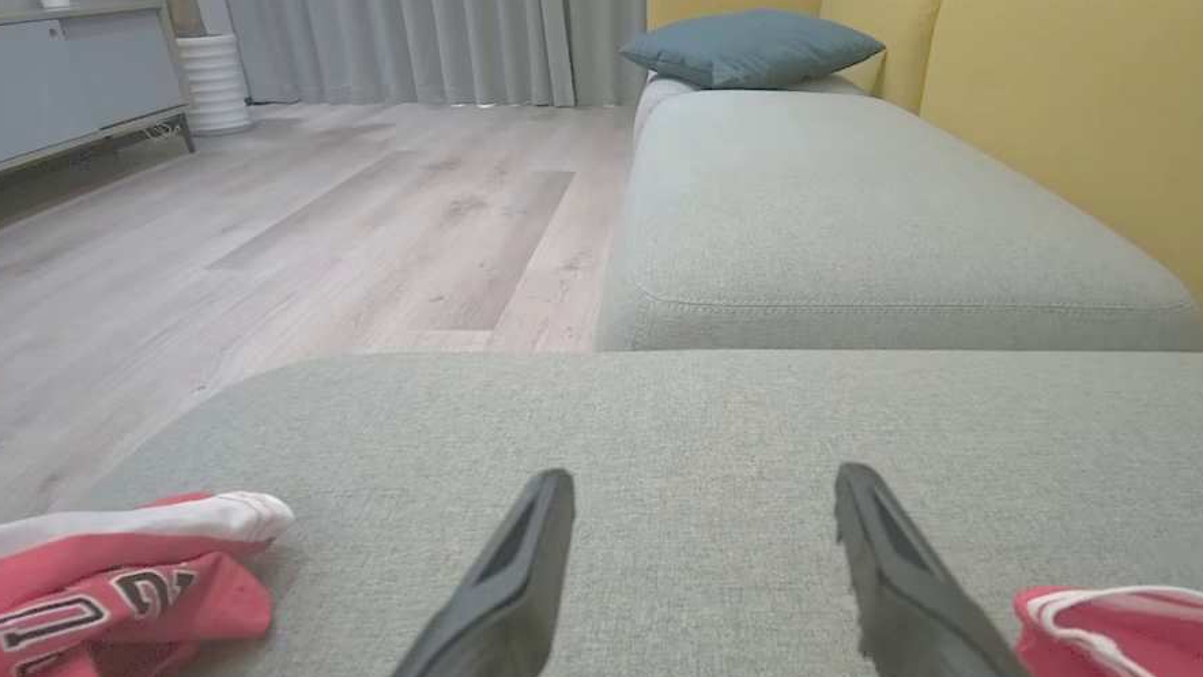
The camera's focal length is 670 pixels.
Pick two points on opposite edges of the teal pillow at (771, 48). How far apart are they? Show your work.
Physical span ≈ 65.1 cm
Opposite edges: (622, 48), (882, 48)
Span in pixels = 882 - 622 = 260 px
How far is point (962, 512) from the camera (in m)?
0.27
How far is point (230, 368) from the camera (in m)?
1.11
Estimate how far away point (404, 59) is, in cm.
329.0
